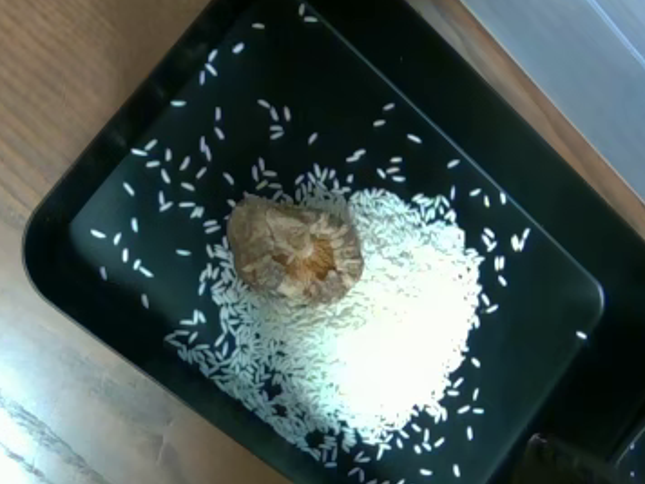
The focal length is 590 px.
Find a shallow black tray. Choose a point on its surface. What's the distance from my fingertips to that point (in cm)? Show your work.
Where the fingertips would meet: at (234, 468), depth ~ 9.5 cm
Shallow black tray: at (591, 283), depth ~ 31.8 cm
Forward = object depth - fingertip depth = 31.8 - 9.5 = 22.3 cm
Right of the fingertips ~ 19.2 cm
Down from the fingertips ~ -2.1 cm
Distance = sqrt(forward**2 + right**2 + down**2) = sqrt(22.3**2 + 19.2**2 + (-2.1)**2) = 29.5 cm
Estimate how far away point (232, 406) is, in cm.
27.4
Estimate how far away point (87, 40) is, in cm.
25.8
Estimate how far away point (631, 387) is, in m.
0.291
